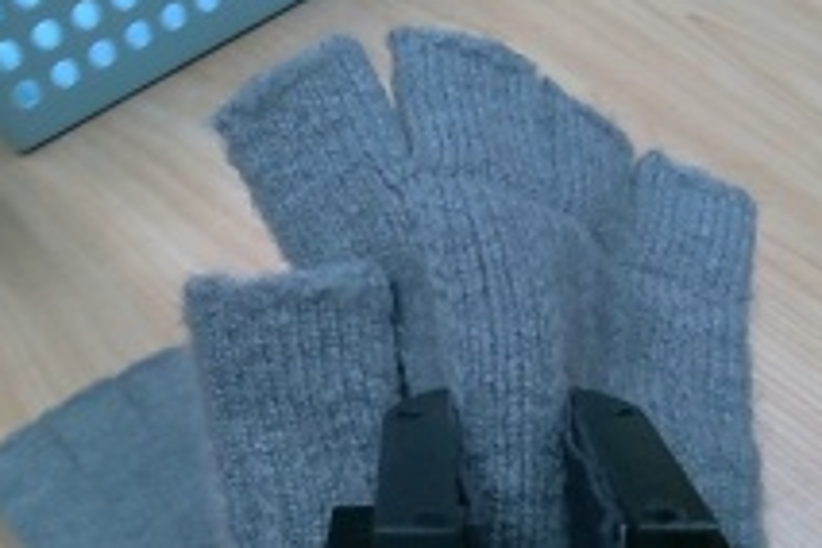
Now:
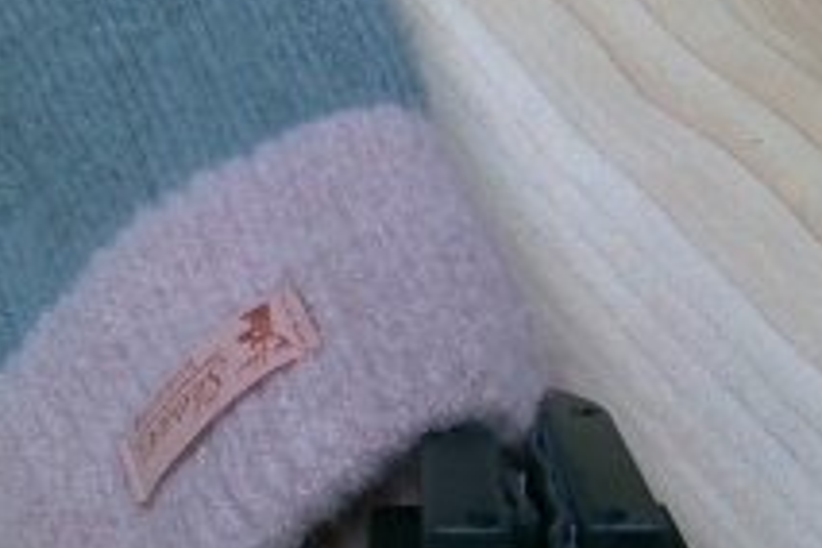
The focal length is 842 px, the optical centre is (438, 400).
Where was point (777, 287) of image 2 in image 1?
out of view
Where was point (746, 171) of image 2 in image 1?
hidden
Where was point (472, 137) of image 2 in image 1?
hidden
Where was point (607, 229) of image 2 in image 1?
out of view
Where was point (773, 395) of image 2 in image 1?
out of view
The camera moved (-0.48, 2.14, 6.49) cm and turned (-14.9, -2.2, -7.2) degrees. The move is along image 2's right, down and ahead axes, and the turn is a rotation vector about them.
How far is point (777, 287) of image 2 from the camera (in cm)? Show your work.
Match in image 1: out of view, so can't triangulate
Depth by eye ≈ 15.4 cm
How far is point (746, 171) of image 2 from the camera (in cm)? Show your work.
Match in image 1: hidden, so can't triangulate
Depth by eye ≈ 16.1 cm
